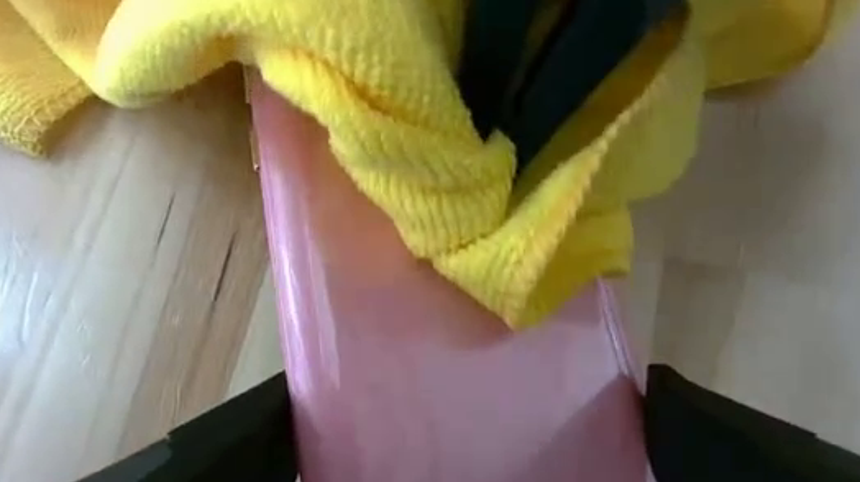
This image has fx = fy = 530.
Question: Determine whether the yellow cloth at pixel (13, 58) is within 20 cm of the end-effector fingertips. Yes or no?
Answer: yes

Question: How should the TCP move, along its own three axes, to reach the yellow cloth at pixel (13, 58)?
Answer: left by 11.7 cm, then up by 6.8 cm, then forward by 5.3 cm

